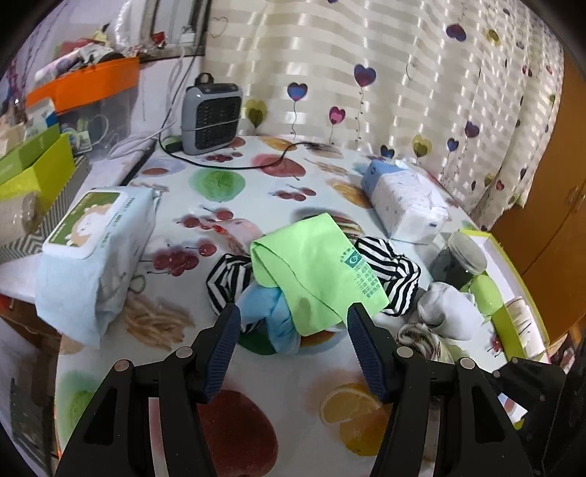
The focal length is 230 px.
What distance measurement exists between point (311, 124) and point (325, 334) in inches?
18.77

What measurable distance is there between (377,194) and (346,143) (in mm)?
307

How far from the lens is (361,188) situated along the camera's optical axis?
38.8 cm

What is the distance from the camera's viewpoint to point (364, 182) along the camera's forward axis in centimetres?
37.1

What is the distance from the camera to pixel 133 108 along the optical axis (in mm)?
387

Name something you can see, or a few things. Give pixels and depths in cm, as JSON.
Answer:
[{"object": "light green cloth", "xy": [315, 272], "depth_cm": 17.1}, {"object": "tissue pack", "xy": [407, 202], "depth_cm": 26.3}, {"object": "grey heater", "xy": [212, 117], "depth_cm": 32.2}, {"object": "black-and-white striped garment", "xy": [392, 272], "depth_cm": 20.8}, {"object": "blue cloth", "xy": [271, 312], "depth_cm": 14.2}]

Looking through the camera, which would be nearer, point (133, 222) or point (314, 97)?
point (133, 222)

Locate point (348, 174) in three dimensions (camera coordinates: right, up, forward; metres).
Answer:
(0.111, 0.148, 0.421)

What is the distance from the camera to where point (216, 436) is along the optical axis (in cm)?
11.2

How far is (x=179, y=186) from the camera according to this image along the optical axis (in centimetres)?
29.1

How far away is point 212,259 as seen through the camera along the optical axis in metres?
0.219

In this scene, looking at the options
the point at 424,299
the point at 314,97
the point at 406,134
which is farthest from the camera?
the point at 406,134

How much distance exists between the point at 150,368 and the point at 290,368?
120 millimetres

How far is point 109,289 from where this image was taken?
0.129 m

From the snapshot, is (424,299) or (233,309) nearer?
(233,309)

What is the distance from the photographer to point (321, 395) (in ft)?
0.488

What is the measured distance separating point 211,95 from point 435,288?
411mm

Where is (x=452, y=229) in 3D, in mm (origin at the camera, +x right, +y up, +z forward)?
(332, 41, 382)
